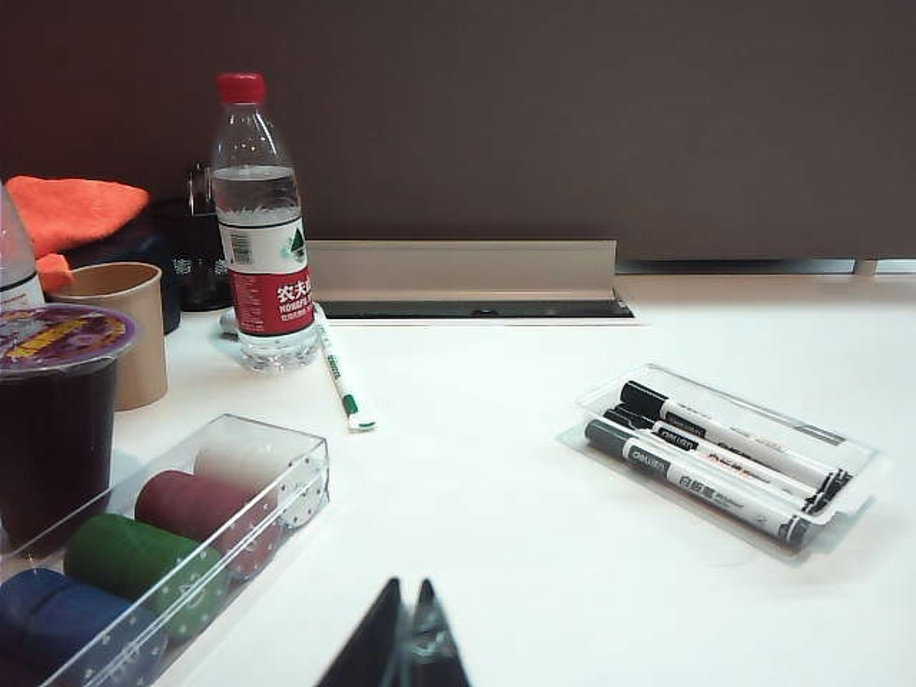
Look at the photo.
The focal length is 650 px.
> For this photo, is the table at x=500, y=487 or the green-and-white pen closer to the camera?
table
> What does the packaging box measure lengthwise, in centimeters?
16.7
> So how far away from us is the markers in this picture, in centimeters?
39.7
